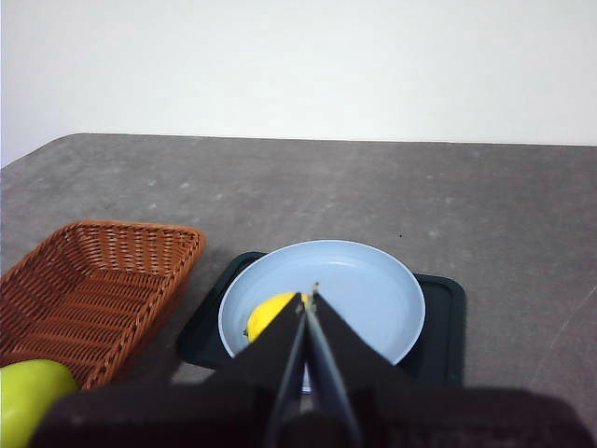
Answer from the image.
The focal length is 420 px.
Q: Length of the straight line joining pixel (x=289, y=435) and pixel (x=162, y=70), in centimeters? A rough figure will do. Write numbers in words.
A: Eighty-eight centimetres.
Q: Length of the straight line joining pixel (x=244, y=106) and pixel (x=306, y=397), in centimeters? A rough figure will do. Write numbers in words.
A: Sixty-eight centimetres.
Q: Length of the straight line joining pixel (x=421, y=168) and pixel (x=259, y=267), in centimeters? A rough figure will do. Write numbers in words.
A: Thirty-five centimetres.
